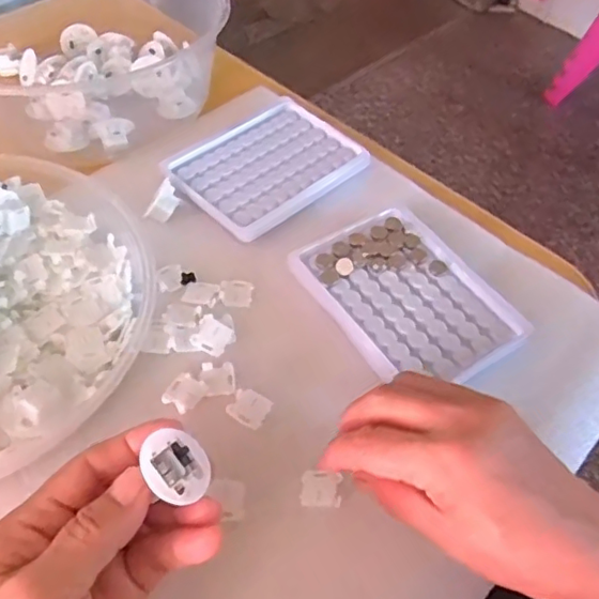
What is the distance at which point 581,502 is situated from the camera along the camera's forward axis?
0.845ft

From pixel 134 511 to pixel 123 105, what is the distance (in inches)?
14.20

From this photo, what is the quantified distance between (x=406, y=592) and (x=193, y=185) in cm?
29.3

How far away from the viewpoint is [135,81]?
50.7cm

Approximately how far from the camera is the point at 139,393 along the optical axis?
1.144 ft

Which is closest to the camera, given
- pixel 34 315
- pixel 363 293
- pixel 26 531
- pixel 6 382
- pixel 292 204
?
pixel 26 531

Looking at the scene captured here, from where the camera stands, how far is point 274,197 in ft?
1.428

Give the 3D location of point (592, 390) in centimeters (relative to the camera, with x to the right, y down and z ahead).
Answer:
(18.0, 5.6, 37.6)

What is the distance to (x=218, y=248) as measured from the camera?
1.356ft

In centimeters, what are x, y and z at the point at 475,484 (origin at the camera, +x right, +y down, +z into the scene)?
(7.2, 7.5, 24.8)

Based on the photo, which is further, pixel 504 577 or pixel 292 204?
pixel 292 204

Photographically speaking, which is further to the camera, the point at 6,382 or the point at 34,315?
the point at 34,315

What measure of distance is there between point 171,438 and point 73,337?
111 mm

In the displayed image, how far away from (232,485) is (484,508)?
130mm

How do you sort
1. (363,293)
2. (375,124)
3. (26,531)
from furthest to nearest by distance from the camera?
(375,124) → (363,293) → (26,531)

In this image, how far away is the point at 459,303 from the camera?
38.5 cm

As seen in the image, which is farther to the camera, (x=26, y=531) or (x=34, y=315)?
(x=34, y=315)

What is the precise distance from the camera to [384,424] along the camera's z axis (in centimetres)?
27.9

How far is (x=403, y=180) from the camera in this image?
0.473 meters

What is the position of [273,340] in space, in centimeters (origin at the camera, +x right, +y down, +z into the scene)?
(-1.6, 2.5, 37.1)

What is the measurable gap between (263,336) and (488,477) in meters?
0.166

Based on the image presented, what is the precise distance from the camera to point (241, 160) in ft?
1.505

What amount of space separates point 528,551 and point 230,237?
26.3 cm
